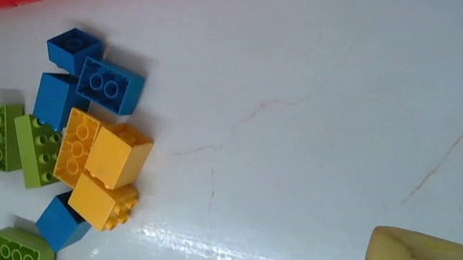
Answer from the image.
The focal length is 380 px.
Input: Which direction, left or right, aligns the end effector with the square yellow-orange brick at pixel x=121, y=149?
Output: To grasp the square yellow-orange brick at pixel x=121, y=149, the jaws have to slide left.
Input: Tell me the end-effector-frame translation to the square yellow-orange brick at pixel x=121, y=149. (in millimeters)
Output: In the end effector's own frame, reaching the square yellow-orange brick at pixel x=121, y=149 takes a move of 43 millimeters left, 79 millimeters down and 165 millimeters forward.
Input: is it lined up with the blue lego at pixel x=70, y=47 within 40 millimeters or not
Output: no
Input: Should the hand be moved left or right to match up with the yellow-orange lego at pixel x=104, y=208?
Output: With the gripper as reference, the yellow-orange lego at pixel x=104, y=208 sits to the left.
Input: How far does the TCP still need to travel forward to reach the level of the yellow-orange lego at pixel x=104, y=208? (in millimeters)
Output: In the gripper's forward direction, the gap from the tips to the yellow-orange lego at pixel x=104, y=208 measures 152 millimeters.
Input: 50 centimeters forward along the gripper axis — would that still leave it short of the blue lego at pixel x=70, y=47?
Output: no
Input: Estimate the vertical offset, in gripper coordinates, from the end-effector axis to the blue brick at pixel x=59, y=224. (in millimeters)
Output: The TCP, moving up or down in the gripper's own frame to center on the blue brick at pixel x=59, y=224, needs to go 152 millimeters down.
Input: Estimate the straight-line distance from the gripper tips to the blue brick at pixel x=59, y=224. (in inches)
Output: From the fingertips, the distance to the blue brick at pixel x=59, y=224 comes to 9.6 inches.
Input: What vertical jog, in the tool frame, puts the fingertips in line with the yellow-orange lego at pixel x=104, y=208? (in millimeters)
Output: The TCP, moving up or down in gripper coordinates to center on the yellow-orange lego at pixel x=104, y=208, needs to go 124 millimeters down.
